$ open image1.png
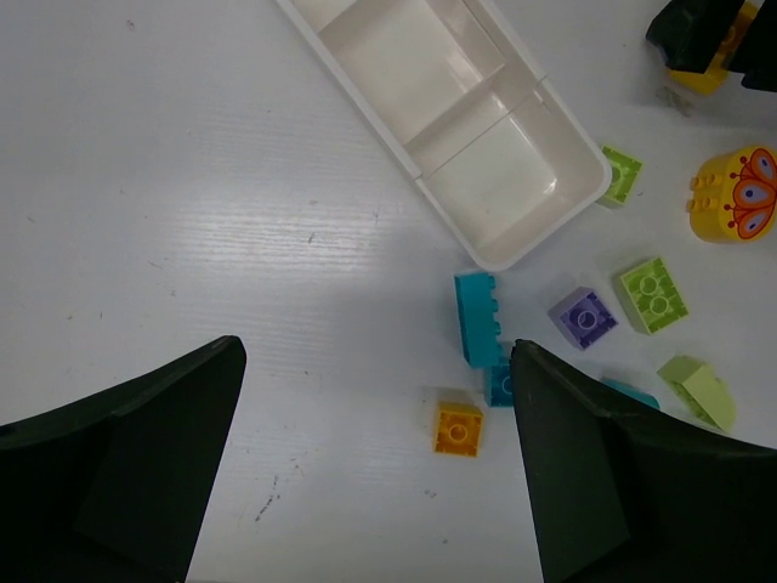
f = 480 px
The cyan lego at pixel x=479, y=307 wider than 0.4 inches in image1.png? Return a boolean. true
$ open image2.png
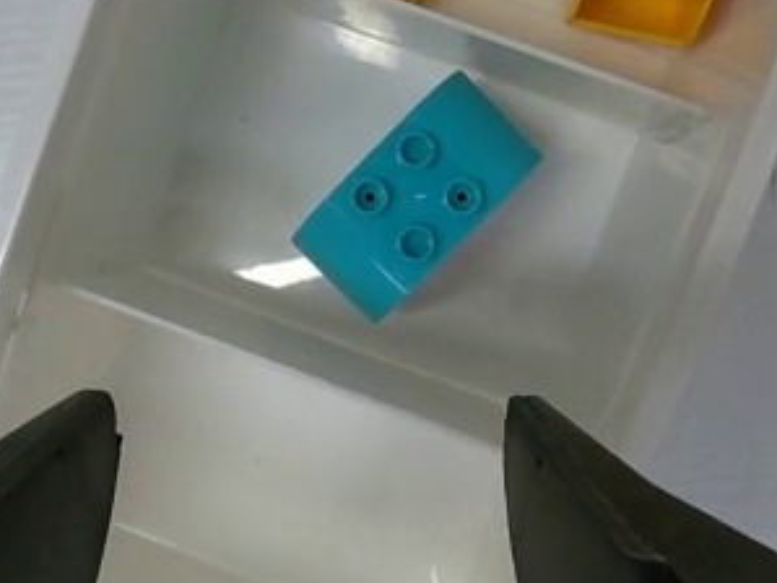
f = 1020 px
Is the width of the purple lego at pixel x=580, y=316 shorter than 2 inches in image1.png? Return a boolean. true
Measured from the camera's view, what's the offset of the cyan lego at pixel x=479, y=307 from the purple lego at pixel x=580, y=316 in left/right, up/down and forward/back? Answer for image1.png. 2.9 inches to the left, 0.3 inches up and 0.5 inches back
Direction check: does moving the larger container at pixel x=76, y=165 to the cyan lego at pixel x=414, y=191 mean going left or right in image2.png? right
